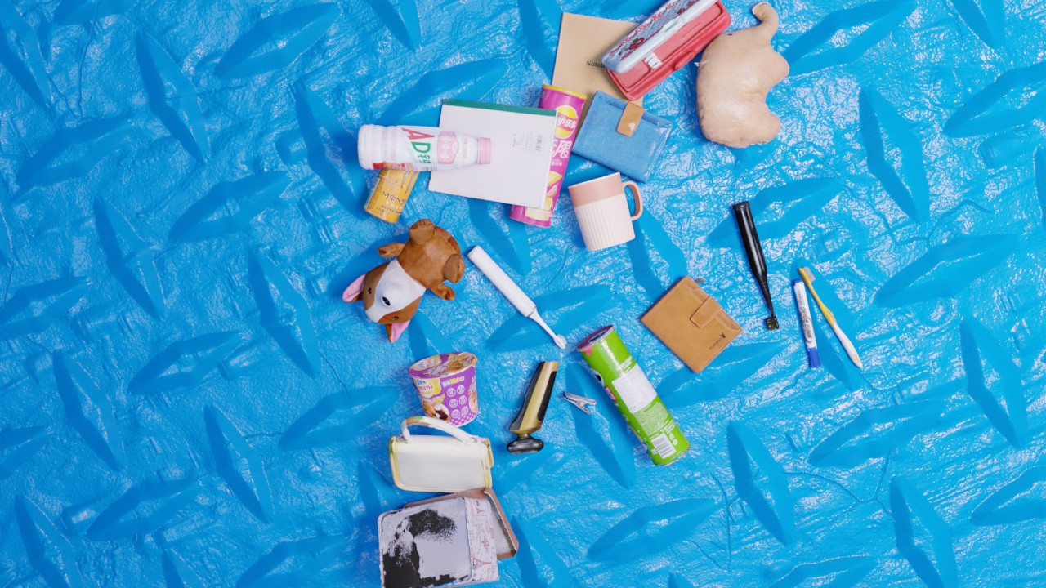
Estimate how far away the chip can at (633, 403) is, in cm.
121.0
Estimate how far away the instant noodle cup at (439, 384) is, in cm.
121.7
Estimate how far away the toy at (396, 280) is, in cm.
119.5
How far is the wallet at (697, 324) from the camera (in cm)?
121.1
